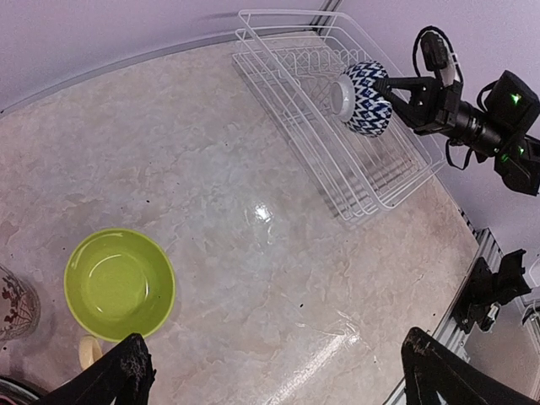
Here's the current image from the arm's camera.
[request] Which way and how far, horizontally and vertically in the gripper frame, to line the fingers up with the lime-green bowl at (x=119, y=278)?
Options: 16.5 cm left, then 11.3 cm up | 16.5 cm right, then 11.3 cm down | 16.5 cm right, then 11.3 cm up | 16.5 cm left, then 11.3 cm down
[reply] 16.5 cm left, then 11.3 cm down
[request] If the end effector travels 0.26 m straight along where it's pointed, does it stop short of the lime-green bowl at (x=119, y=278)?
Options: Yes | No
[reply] No
